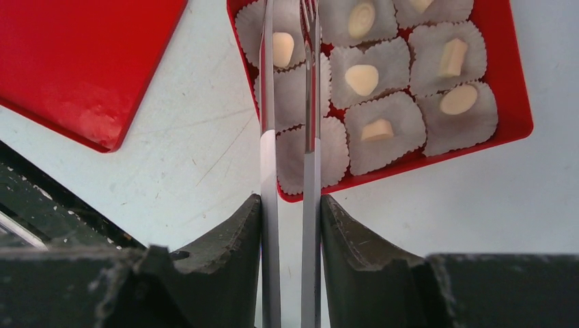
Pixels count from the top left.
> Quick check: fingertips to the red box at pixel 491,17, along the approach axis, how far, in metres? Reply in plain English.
The gripper's remaining advance to be level with the red box at pixel 491,17 is 0.211 metres.
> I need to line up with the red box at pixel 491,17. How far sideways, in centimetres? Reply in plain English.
The off-center distance of the red box at pixel 491,17 from the gripper centerline is 19.6 centimetres to the right.
